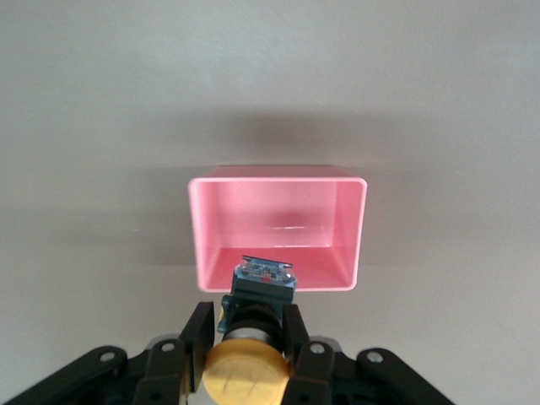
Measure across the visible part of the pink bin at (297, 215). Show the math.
True size ≈ 14.3 cm
Edges: (193, 229), (361, 227)
Size in pixels = √((361 − 193)² + (229 − 227)²) = 168 px
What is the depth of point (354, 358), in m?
0.42
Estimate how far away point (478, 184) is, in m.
0.34
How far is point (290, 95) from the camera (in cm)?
30.7
